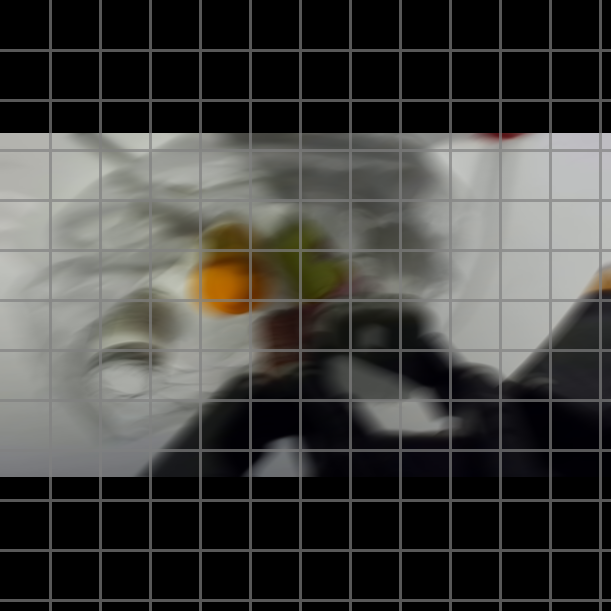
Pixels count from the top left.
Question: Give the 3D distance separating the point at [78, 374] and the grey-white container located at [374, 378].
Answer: 25.4 centimetres

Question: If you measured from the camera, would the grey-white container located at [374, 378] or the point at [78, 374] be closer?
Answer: the grey-white container located at [374, 378]

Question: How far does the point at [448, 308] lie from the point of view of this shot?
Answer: 37.9 centimetres

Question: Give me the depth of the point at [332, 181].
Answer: 22.8 centimetres

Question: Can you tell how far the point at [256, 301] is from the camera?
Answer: 24.6 centimetres

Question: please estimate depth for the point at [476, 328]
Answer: 41.2 centimetres

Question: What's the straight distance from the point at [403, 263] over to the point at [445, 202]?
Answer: 5.8 centimetres

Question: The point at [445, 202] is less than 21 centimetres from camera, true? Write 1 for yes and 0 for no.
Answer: 0

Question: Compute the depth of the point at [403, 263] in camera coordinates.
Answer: 28.8 centimetres

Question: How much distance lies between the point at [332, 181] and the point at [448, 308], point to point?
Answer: 21.9 centimetres

